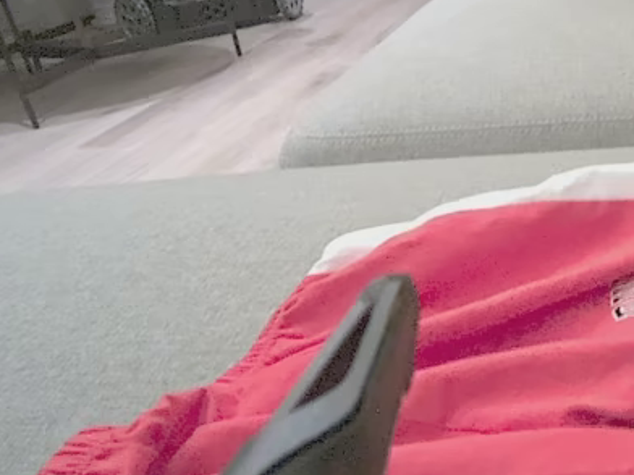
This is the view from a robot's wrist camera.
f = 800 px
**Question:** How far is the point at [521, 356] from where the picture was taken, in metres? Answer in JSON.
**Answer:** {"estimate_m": 0.279}

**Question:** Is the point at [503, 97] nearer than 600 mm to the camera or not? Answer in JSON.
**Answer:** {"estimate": false}

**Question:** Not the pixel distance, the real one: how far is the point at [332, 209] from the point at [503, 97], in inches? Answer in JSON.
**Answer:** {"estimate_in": 12.9}

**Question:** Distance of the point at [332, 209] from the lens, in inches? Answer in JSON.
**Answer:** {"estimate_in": 20.9}

